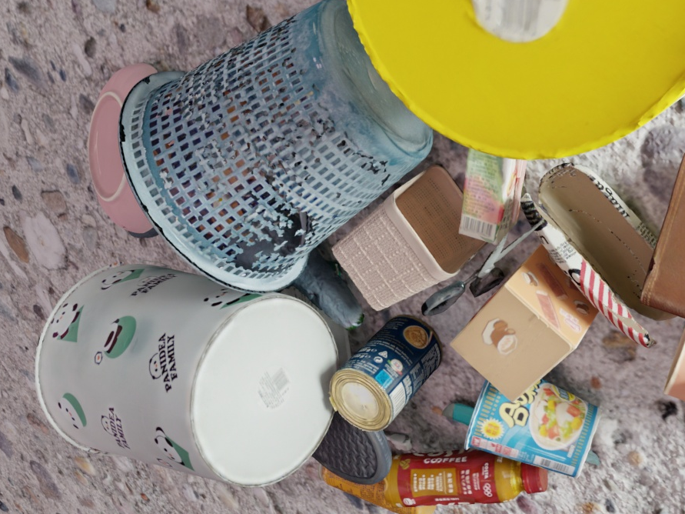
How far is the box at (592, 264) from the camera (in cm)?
58.5
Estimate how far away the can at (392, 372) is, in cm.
73.4
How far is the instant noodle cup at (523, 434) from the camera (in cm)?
67.9
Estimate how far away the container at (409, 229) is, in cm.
66.7
